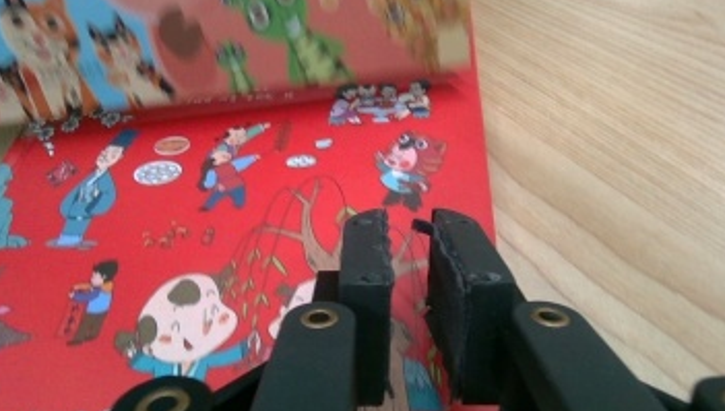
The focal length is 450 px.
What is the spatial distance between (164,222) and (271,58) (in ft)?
0.217

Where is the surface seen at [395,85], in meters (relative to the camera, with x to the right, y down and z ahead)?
(0.012, -0.043, 0.164)

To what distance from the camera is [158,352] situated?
0.117 meters

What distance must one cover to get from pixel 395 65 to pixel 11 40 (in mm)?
131

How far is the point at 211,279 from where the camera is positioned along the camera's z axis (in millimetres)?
127

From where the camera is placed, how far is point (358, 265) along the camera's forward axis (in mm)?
77

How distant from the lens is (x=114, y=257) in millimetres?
136

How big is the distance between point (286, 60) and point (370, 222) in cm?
9.0

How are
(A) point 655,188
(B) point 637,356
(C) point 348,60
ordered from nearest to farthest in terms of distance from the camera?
(B) point 637,356, (A) point 655,188, (C) point 348,60

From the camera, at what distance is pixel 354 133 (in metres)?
0.153

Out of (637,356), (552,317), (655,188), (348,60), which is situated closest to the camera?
(552,317)

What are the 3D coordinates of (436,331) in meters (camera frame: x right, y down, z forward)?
(0.015, 0.026, 0.090)

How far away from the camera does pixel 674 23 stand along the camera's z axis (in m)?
0.179

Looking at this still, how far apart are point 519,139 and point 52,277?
15.6 centimetres

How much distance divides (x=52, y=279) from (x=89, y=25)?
8.5 centimetres

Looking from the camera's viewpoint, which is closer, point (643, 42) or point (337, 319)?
point (337, 319)

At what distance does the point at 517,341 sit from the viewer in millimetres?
64

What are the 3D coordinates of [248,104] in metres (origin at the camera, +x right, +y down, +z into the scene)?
(-0.042, -0.037, 0.168)

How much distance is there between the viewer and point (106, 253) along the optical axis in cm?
13.8

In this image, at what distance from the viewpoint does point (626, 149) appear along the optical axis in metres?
0.148

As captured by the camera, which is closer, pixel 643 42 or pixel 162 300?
pixel 162 300

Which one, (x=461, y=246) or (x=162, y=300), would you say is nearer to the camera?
(x=461, y=246)

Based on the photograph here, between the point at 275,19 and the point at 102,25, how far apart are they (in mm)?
59
